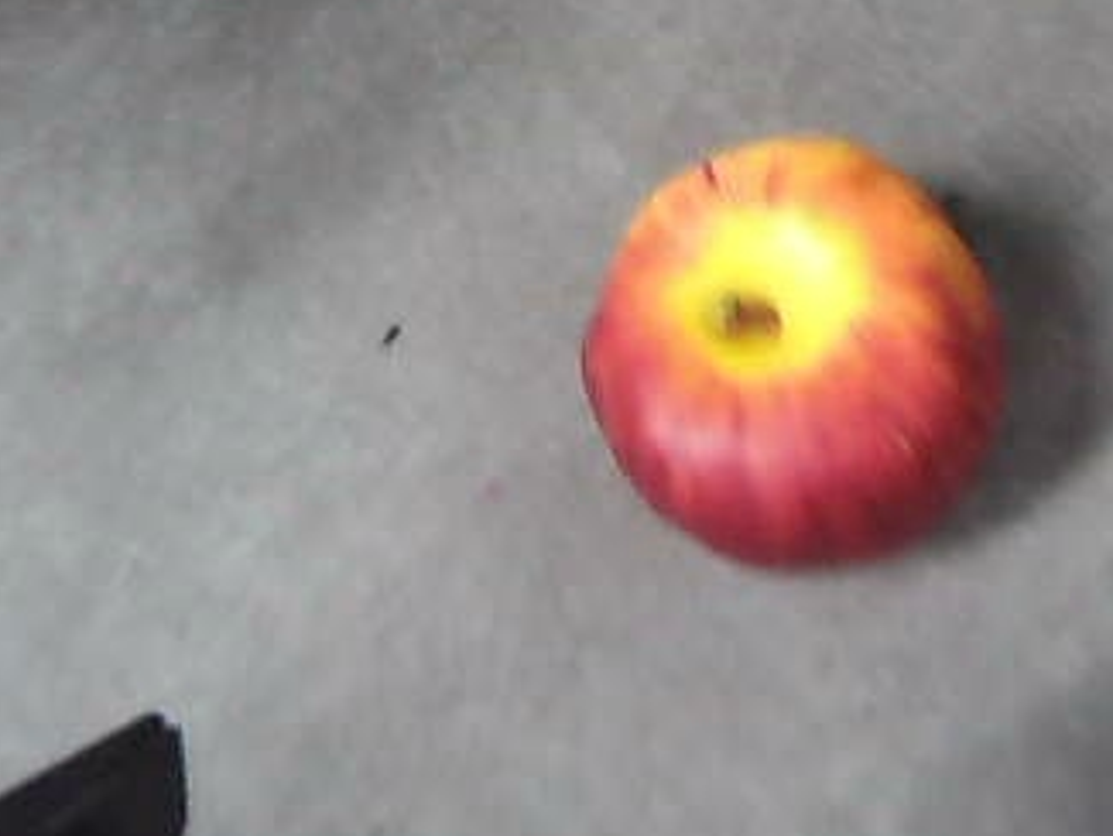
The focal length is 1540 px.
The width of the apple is seven centimetres.
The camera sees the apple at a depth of twenty-four centimetres.
